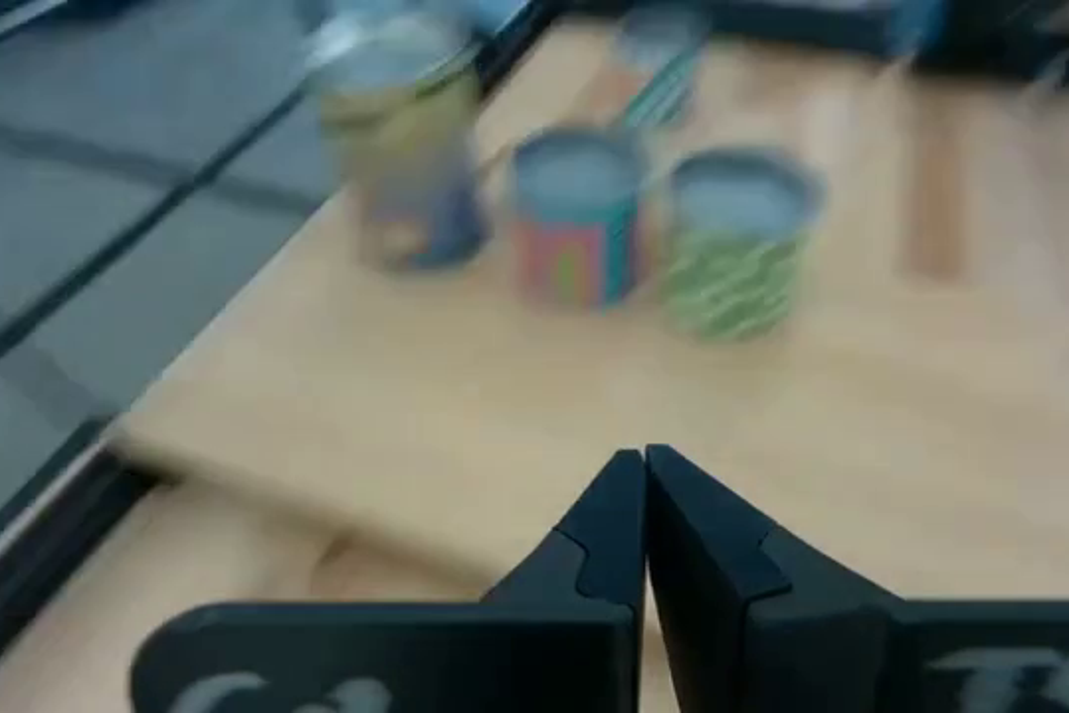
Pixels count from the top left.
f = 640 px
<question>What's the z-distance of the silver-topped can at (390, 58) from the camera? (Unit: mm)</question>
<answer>Approx. 250 mm</answer>
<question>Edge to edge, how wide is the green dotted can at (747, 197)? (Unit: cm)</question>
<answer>Approx. 5.3 cm</answer>
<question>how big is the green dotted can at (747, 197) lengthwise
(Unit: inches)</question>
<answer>Approx. 3.2 in</answer>
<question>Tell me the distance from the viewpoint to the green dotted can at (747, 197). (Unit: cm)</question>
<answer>Approx. 27.2 cm</answer>
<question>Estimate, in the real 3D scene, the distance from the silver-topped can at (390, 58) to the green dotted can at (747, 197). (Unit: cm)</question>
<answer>Approx. 15.5 cm</answer>
